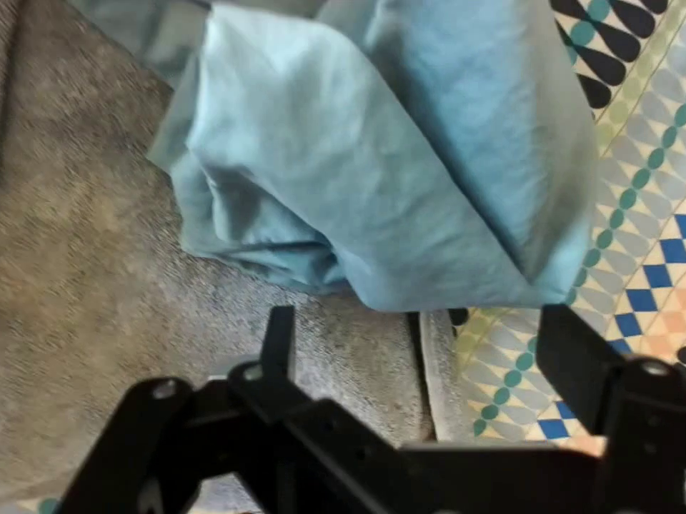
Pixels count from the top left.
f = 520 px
How far is point (80, 27) from point (679, 460), in centimeters? Just the number.
27.4
Taking point (138, 323) as the closer one, how much farther is point (531, 315), in centimeters? Just the number.
13.1
How far into the scene is point (80, 27), counting from the camera, in centimeters? Just the number.
24.2
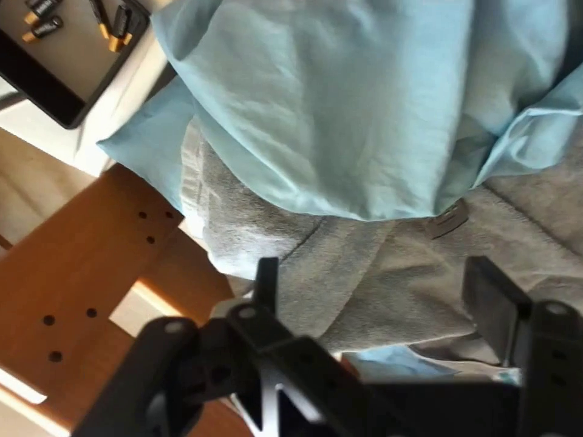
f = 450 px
How far is point (118, 186) from point (421, 40), in centimeters? Just the number.
48.2
Taking point (421, 40) as the closer one, how much farther is point (38, 323), in centimeters? Just the number.
10.5
How far into the scene is point (269, 88), counting from the camera, in centimeters? Just the number.
40.2
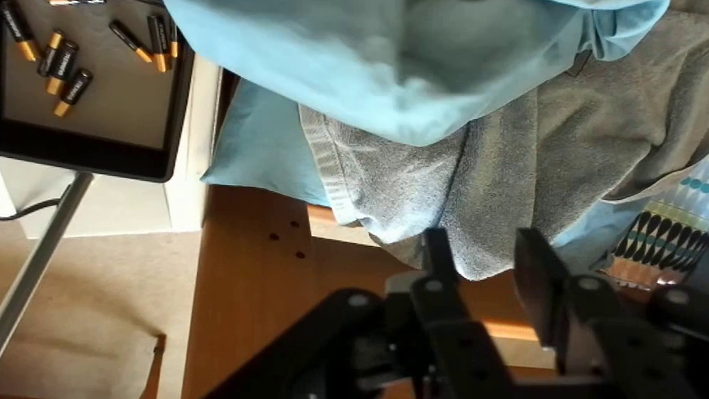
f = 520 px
How far is point (96, 398) from point (698, 33), in centimeters? Just the number.
203.8
Taking point (698, 33) as the closer one, how much farther is point (121, 348), in centimeters? Just the number.
118.5
How far into the scene is point (601, 229), counting from the camera, in centimeters? Just the number.
75.9
